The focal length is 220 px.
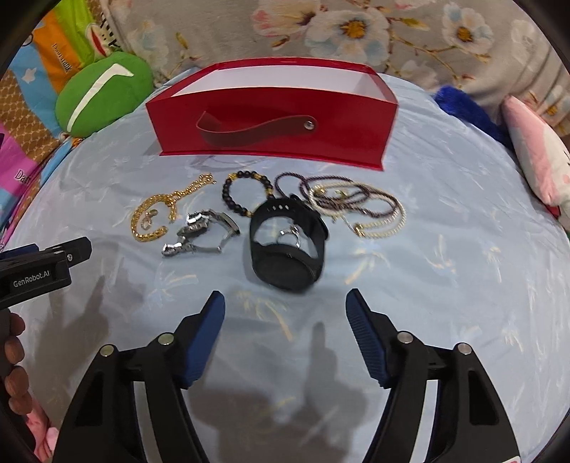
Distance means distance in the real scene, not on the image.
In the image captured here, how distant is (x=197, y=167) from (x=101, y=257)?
0.539ft

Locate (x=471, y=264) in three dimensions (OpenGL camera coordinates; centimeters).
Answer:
(19.6, -2.6, -17.2)

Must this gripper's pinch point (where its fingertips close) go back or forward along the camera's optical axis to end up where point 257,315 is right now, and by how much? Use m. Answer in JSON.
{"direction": "forward", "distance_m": 0.026}

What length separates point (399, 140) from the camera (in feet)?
0.984

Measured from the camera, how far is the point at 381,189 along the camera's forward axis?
0.231m

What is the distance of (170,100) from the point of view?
21.1 centimetres

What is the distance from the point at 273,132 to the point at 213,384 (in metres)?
0.245

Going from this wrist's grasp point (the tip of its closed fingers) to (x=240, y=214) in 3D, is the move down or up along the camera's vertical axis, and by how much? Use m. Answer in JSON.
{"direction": "up", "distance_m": 0.060}

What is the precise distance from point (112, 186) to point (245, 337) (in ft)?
0.977

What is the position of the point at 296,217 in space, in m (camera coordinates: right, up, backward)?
(0.009, 0.020, -0.197)

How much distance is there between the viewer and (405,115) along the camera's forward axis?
14.44 inches

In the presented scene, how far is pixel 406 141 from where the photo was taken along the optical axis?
0.987 ft

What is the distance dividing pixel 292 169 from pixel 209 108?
0.129 meters

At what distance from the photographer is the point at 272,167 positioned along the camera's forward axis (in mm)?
253

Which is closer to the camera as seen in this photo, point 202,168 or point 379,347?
point 379,347

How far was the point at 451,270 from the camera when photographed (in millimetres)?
170

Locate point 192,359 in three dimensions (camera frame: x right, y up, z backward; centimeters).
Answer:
(-3.5, -4.5, -6.9)

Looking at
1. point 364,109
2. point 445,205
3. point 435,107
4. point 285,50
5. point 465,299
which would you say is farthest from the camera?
point 285,50

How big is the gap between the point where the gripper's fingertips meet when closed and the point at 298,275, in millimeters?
24

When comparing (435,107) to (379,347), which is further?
(435,107)

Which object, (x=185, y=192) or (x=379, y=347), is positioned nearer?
(x=379, y=347)

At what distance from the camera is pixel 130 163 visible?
0.284m

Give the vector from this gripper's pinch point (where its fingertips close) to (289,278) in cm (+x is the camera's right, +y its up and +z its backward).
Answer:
(0.1, 0.9, -2.4)

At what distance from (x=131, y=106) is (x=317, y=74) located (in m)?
0.572

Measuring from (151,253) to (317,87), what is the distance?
1.390ft

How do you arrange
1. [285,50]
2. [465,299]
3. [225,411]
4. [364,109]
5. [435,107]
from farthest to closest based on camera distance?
[285,50]
[435,107]
[364,109]
[465,299]
[225,411]

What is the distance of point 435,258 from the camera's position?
0.179 m
